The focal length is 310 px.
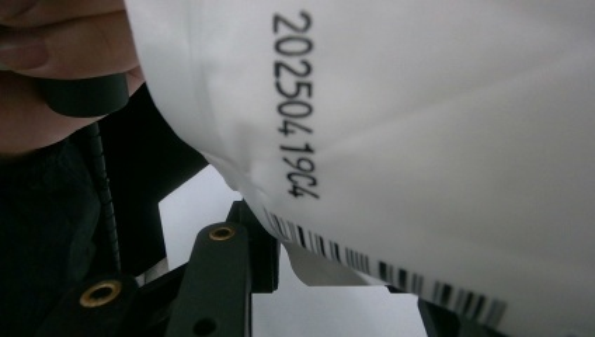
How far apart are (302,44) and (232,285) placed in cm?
5.1

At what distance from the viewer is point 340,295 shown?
19.5 centimetres

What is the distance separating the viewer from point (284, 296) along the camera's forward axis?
213 mm

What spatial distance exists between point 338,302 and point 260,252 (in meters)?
0.125

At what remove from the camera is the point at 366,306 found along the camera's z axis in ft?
0.596

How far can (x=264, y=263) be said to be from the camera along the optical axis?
0.088 m

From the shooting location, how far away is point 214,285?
66 millimetres

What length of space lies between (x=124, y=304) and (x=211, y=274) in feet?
0.059

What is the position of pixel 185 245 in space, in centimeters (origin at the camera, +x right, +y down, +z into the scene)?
(-11.3, 7.8, 31.1)

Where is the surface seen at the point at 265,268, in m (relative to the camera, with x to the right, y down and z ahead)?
(-0.009, 0.029, 0.088)

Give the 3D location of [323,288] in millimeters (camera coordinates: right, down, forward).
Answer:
(18, 81, 204)

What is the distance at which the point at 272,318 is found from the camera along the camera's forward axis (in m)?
0.205

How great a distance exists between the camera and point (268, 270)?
0.288 ft

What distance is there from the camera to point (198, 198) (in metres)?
0.364

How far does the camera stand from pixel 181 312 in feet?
0.195
